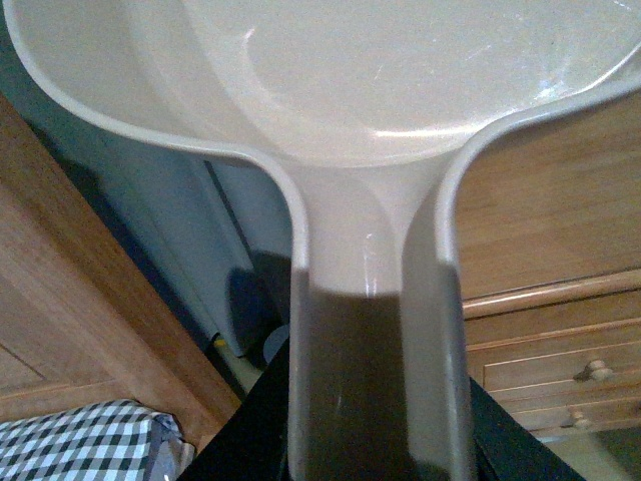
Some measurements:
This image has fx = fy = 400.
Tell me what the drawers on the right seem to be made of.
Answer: The drawers on the right seem to be made of wood.
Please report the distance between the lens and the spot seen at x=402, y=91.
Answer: 14.9 centimetres
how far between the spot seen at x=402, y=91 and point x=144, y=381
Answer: 40.4 centimetres
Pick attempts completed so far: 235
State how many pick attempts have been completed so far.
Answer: So far, 235 pick attempts have been completed.
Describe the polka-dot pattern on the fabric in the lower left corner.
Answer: The fabric in the lower left corner has a checked pattern, not polka dots.
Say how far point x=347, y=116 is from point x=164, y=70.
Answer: 7.9 centimetres
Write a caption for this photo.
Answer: A large, pale, glossy object looms close to the camera in a room with wooden furniture.
